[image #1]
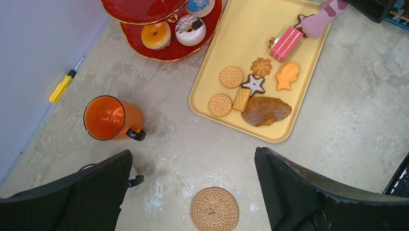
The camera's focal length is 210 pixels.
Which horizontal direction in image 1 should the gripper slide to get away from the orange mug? right
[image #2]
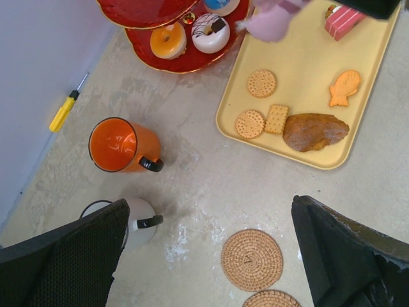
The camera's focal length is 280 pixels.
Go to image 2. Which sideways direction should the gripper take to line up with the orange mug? left
